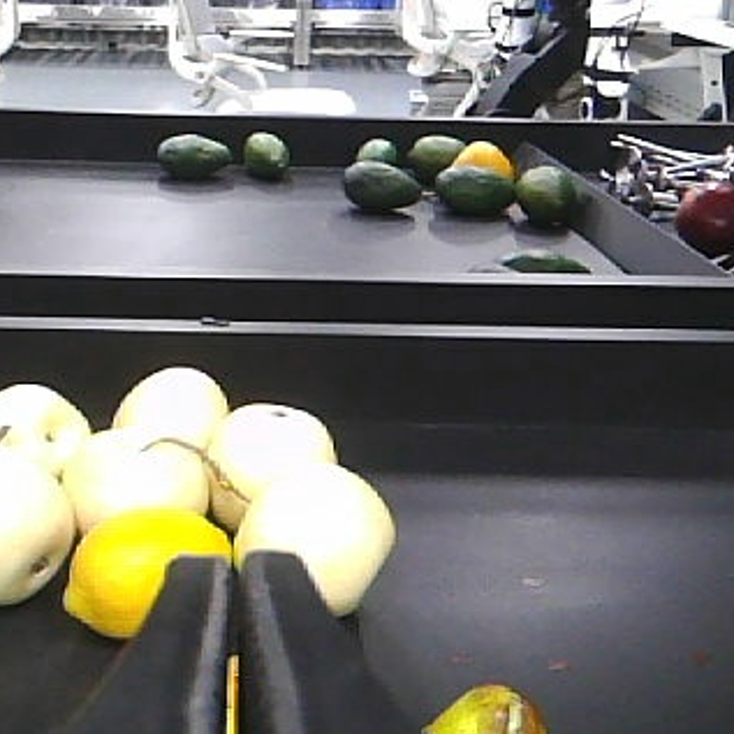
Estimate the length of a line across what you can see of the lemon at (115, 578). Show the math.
Actual size ≈ 7.9 cm
Edges: (72, 614), (194, 515)
Size in the image = √((194 − 72)² + (614 − 515)²) = 157 px
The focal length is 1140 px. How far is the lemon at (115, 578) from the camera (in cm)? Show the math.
Distance = focal length × actual size / size in the image = 1140 × 7.9 / 157 = 57.4 cm
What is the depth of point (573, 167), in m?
1.562
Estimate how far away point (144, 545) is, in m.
0.571
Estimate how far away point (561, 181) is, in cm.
130.5
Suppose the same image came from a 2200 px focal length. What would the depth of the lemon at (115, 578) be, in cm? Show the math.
Distance = focal length × actual size / size in the image = 2200 × 7.9 / 157 = 110.7 cm
